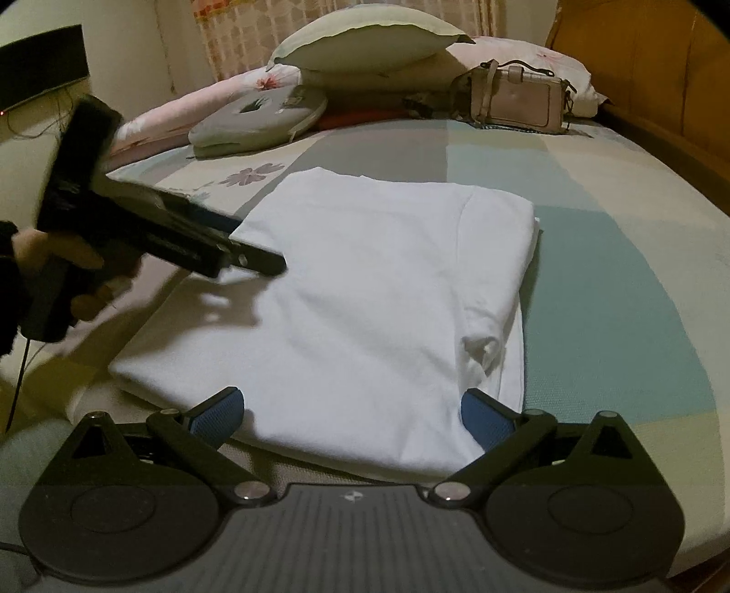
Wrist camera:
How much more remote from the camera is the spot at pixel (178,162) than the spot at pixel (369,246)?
The spot at pixel (178,162) is 0.524m farther back.

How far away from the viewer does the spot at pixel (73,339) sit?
Somewhere near 0.245m.

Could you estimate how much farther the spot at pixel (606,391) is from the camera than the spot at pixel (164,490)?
Depth difference is 0.087m.

